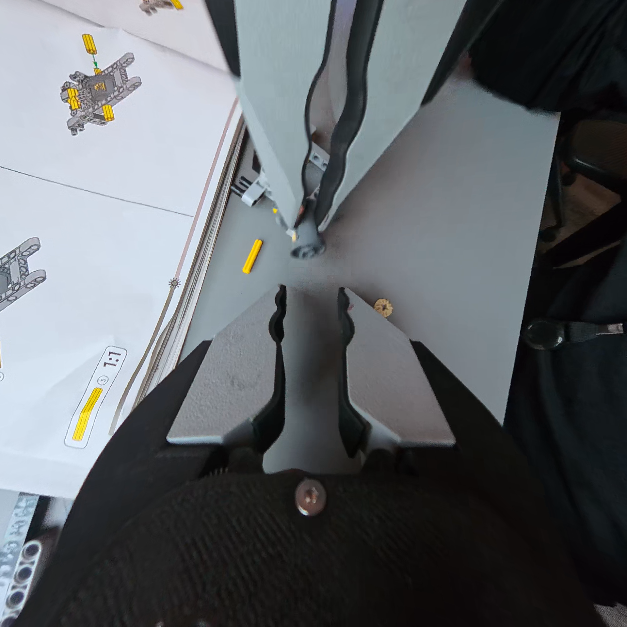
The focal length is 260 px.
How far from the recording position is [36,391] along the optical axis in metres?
0.125

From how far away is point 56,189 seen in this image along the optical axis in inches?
5.84

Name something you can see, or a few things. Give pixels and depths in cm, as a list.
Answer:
- yellow axle [252, 256]: 16.7 cm
- open instruction booklet [101, 203]: 15.1 cm

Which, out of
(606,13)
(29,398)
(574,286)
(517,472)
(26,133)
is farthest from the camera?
(574,286)

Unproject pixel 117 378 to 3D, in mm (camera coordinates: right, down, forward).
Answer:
(-97, 32, 129)

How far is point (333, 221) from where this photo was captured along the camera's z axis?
18.8 cm

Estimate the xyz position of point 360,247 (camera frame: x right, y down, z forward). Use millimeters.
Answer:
(34, -47, 188)

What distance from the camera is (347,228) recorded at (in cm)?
18.9

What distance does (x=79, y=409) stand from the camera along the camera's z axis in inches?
4.85

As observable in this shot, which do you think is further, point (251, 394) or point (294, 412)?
point (294, 412)

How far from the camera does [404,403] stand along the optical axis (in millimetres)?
72

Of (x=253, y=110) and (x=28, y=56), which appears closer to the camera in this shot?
(x=253, y=110)

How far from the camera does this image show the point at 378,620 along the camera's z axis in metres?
0.037

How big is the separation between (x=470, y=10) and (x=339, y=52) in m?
0.210

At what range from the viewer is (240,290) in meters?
0.163

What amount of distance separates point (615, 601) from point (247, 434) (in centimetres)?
44.3

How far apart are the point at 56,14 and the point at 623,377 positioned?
47.3 centimetres

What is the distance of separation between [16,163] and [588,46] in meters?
0.407
